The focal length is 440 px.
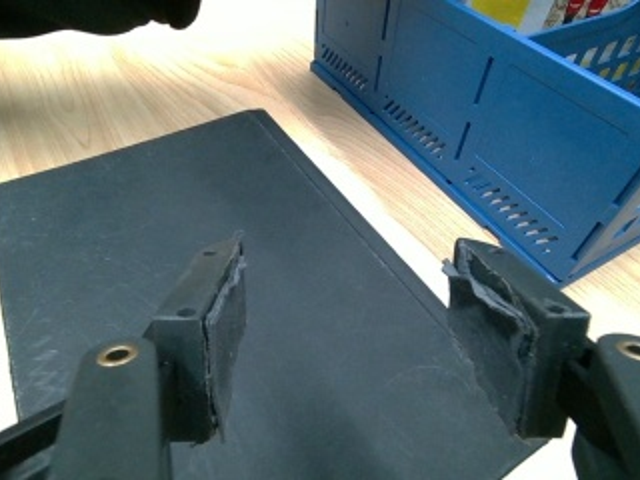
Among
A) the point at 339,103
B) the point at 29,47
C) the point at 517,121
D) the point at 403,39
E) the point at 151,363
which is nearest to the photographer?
the point at 151,363

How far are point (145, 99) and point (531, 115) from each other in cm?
26.0

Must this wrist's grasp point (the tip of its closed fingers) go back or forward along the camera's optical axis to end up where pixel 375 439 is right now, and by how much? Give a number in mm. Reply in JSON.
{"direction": "forward", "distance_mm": 57}

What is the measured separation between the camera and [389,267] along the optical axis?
222 mm

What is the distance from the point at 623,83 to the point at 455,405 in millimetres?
245

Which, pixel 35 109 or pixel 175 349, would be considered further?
pixel 35 109

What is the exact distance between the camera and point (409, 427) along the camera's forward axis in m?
0.174

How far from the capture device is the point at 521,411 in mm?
75

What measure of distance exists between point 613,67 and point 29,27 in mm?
344

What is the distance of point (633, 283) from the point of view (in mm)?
226

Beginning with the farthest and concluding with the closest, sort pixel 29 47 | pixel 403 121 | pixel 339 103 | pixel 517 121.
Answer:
pixel 29 47 → pixel 339 103 → pixel 403 121 → pixel 517 121

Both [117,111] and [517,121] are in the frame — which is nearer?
[517,121]

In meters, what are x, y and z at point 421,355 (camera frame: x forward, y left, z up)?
(0.194, -0.045, -0.051)

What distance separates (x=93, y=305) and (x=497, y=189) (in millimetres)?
206

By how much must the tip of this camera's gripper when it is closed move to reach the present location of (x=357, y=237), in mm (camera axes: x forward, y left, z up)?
(118, -13, 8)

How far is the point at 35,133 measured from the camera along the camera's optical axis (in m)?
0.285

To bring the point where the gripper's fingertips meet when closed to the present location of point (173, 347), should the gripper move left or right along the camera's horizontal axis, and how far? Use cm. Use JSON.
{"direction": "left", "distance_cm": 3.0}

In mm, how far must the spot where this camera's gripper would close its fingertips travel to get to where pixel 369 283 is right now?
107

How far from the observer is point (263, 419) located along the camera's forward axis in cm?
17.3

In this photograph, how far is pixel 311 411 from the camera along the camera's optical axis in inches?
6.93

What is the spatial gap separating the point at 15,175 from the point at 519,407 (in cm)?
29.4

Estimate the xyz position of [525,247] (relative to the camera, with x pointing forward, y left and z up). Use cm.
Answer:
(22.8, -10.7, -0.4)

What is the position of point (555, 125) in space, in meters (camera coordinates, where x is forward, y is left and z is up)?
(0.188, -0.101, 0.049)

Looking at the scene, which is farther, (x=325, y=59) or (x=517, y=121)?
(x=325, y=59)

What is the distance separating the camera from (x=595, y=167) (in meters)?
0.179

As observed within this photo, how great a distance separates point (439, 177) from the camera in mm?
266

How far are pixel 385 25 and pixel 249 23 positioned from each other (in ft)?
0.643
